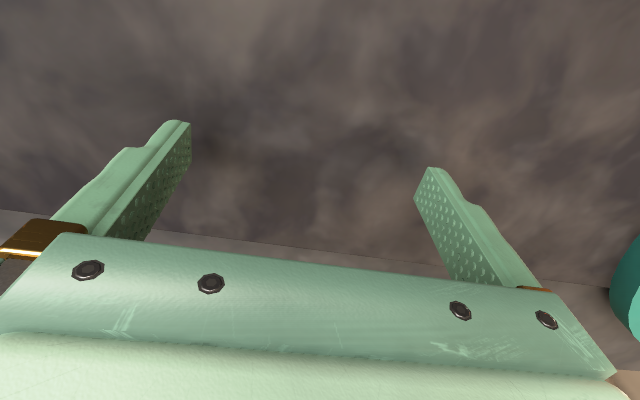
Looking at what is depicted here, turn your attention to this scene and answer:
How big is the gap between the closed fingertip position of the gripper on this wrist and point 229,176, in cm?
4.8

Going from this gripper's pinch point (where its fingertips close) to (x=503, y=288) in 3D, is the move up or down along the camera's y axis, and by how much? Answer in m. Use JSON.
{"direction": "down", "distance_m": 0.038}

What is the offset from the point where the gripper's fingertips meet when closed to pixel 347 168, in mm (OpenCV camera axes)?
(18, 1, 17)

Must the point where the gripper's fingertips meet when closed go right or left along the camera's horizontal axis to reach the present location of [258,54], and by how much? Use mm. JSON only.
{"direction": "left", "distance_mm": 22}

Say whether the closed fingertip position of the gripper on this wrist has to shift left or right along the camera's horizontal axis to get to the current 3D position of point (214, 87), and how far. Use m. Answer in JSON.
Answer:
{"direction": "left", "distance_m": 0.044}

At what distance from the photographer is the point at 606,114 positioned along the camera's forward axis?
6.14 inches

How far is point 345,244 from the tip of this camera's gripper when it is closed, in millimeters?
70

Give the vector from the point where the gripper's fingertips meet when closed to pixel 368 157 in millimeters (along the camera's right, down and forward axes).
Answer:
(29, -5, 14)

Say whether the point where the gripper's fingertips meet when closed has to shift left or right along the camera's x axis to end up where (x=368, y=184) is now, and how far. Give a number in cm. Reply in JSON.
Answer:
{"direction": "right", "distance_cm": 3.1}

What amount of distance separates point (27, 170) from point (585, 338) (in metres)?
0.232

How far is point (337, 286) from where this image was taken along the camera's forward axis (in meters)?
0.064

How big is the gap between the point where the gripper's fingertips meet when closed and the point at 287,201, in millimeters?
37

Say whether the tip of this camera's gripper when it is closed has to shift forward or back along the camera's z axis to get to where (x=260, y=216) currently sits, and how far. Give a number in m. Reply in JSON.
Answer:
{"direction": "forward", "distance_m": 0.034}

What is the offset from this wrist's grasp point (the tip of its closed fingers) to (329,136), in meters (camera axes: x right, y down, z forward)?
(0.008, -0.014, 0.006)

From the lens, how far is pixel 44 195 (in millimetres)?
172

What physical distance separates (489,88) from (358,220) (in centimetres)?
9.5

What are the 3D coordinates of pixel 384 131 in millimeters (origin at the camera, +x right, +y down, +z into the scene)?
(32, -34, 157)

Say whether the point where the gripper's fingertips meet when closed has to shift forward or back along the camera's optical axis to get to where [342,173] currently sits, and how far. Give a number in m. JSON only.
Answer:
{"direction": "forward", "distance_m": 0.019}

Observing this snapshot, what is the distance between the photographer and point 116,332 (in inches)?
1.89

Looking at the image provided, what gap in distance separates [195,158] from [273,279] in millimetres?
120
